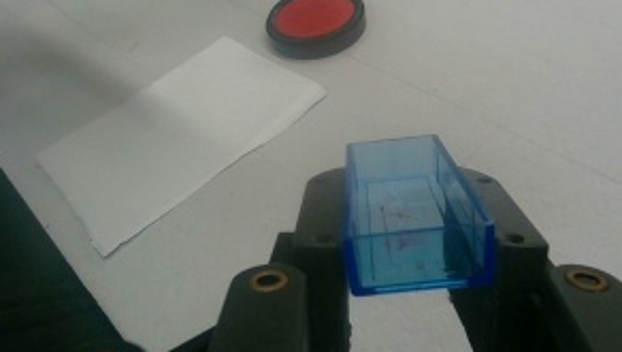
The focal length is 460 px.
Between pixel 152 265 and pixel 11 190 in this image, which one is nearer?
pixel 152 265

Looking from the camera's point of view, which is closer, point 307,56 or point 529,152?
point 529,152

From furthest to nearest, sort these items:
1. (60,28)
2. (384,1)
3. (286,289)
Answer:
(60,28) > (384,1) > (286,289)

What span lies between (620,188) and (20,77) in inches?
15.88

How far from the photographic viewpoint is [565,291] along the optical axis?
64 mm

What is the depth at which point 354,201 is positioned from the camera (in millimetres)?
95

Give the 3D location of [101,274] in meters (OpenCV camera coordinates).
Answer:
(-0.102, 0.048, 0.237)

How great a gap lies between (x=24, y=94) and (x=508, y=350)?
375 millimetres

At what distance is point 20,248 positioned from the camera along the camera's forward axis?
0.864 feet

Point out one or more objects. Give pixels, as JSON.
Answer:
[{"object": "clear blue cap", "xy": [414, 216]}]

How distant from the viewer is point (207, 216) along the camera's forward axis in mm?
244

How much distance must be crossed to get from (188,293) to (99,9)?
30.2 centimetres

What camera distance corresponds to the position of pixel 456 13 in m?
0.306

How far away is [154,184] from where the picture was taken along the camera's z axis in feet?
0.876

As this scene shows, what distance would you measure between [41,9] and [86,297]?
0.313 metres

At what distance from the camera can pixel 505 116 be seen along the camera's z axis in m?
0.241

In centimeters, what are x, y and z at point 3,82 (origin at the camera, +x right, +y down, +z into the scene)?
(-22.8, -7.0, 36.9)

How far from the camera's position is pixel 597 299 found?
62 mm
